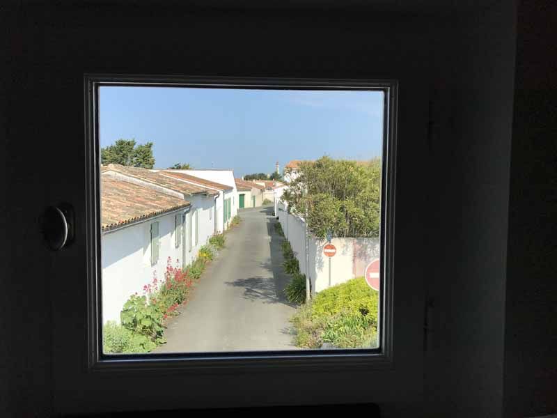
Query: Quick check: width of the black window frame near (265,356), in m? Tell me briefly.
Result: Close to 0.410 metres.
